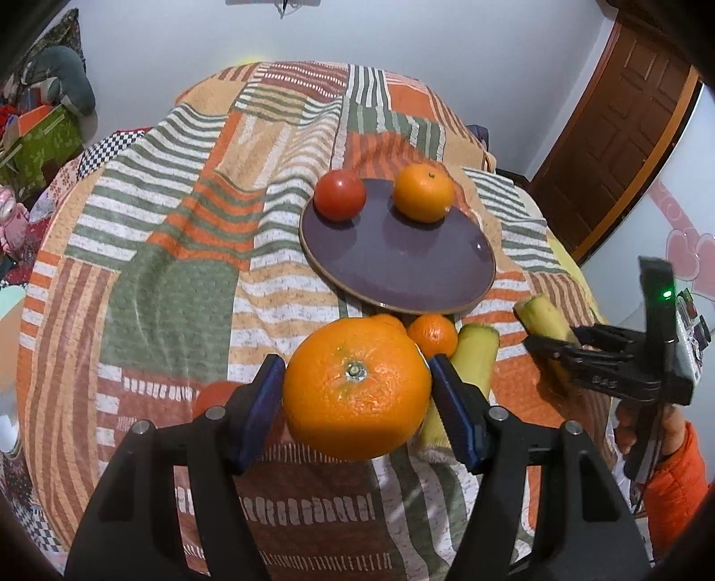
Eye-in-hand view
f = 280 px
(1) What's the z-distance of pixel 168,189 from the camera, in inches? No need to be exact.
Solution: approximately 9 in
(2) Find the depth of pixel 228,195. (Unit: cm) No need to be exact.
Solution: approximately 26 cm
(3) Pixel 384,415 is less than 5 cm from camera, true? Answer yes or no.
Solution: no
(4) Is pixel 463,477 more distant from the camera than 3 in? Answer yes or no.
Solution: yes
